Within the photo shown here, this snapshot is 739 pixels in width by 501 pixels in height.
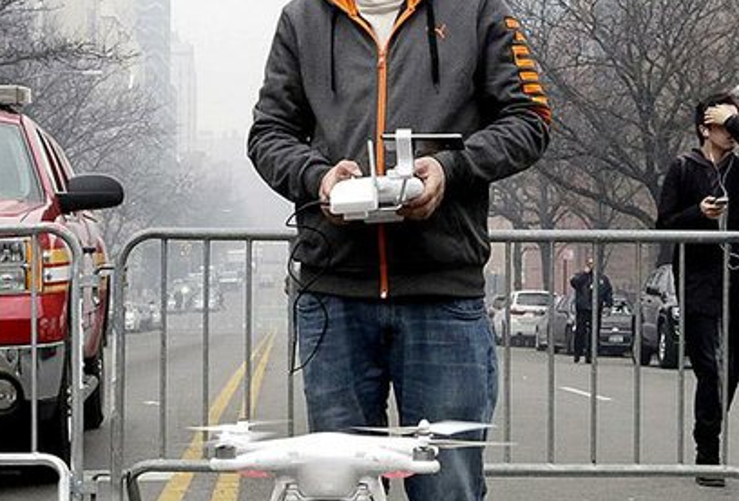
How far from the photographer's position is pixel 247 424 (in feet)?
13.2

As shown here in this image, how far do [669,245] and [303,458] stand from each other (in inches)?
177

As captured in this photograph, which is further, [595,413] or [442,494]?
[595,413]

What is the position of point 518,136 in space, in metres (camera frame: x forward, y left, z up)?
(4.46, -0.36, 0.27)

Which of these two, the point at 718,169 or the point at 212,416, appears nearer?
the point at 212,416

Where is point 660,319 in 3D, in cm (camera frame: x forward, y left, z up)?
(997, -157, -37)

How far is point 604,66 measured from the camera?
41.4m

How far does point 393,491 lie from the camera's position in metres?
8.92

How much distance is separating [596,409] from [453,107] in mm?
3514

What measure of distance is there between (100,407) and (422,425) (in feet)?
28.8

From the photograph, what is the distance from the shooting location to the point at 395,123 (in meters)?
4.43

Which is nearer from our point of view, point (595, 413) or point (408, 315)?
point (408, 315)

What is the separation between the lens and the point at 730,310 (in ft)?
28.7

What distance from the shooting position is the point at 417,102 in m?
4.45

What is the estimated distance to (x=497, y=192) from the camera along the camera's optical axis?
61.7 metres

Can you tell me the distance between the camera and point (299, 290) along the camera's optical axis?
15.0 feet

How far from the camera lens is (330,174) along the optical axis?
4273mm

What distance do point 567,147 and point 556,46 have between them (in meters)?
2.42

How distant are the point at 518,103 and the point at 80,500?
324 centimetres

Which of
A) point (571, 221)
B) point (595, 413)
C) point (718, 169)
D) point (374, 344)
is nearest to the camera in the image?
point (374, 344)

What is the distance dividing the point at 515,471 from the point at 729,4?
3481 centimetres

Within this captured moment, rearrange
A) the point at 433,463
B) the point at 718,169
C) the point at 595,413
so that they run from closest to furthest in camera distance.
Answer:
1. the point at 433,463
2. the point at 595,413
3. the point at 718,169

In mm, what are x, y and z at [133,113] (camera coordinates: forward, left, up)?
(71879, 9126, 5315)
